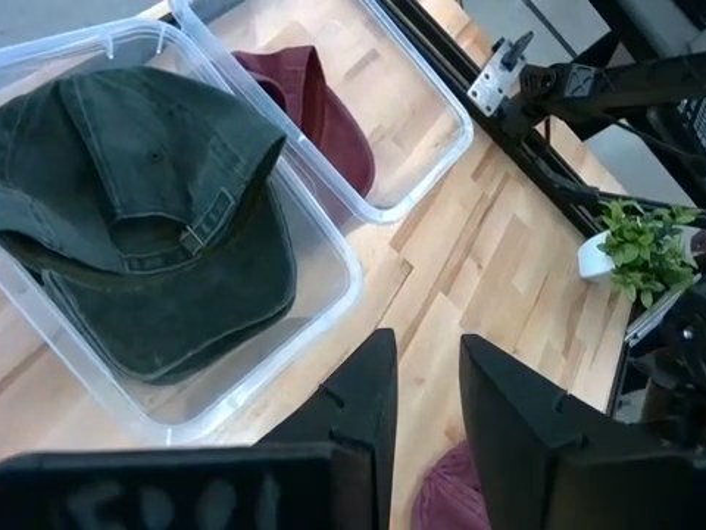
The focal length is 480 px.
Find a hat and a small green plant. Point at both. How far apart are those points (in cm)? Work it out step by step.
Hat: pixel (124, 159), depth ≈ 31.7 cm
Small green plant: pixel (643, 245), depth ≈ 62.8 cm
Offset across the image ≈ 51.5 cm
Depth offset = 62.8 - 31.7 = 31.1 cm
Distance = sqrt(offset across the image^2 + depth offset^2) = sqrt(51.5^2 + 31.1^2) = 60.2 cm
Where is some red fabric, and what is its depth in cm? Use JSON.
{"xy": [450, 502], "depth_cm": 48.0}
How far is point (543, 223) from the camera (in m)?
0.74
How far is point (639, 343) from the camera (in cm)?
78.1
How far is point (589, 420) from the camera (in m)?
0.07
